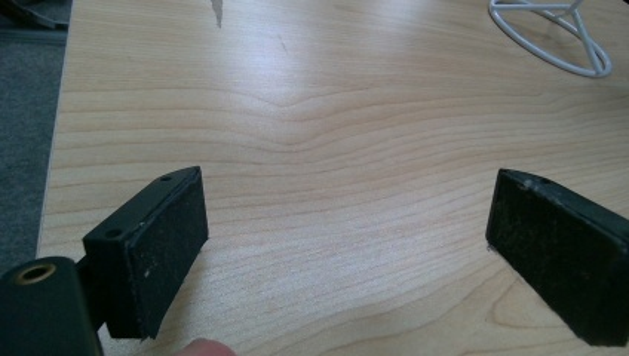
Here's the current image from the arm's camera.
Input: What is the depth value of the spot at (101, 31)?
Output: about 15.2 cm
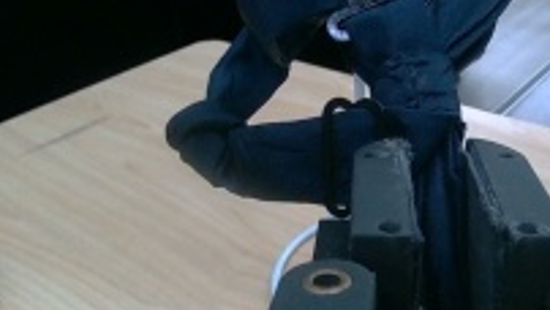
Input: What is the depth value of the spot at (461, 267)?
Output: about 9.0 cm
